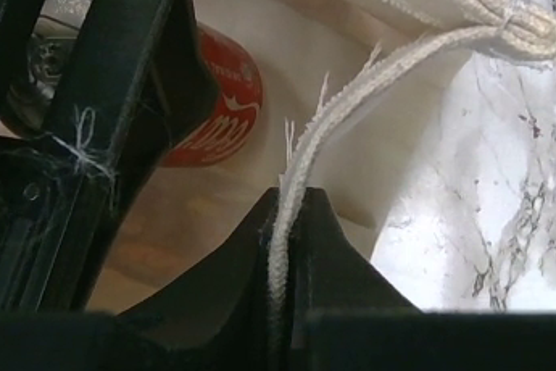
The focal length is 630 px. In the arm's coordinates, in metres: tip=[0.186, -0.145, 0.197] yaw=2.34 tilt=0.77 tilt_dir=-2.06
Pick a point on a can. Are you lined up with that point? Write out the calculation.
Can: pixel (229, 125)
Spot straight below the gripper: (407, 107)
Error right in the picture ≈ -0.068 m
Error up in the picture ≈ -0.001 m
Picture right, in the arm's axes = (cos(yaw), sin(yaw)) = (cos(2.34), sin(2.34)) = (-0.696, 0.718)
Picture up, in the arm's axes = (-sin(yaw), cos(yaw)) = (-0.718, -0.696)
Move = error right × picture right + error up × picture up = -0.068 × (-0.696, 0.718) + (-0.001) × (-0.718, -0.696) = (0.048, -0.048) m
New position = tip + move = (0.186, -0.145) + (0.048, -0.048) = (0.234, -0.193) m
Distance to move = √(0.048² + (-0.048)²) = 0.068 m
Lined up (within 0.02 m)? 0.068 ≥ 0.02, so no
